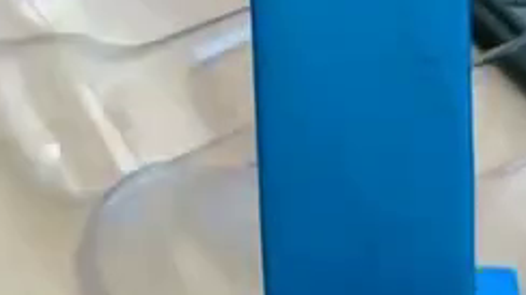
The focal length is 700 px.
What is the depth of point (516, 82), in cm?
38.1
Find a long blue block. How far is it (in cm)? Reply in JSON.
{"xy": [361, 166], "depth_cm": 9.4}
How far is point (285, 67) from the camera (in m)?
0.09
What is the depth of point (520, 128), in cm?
36.7
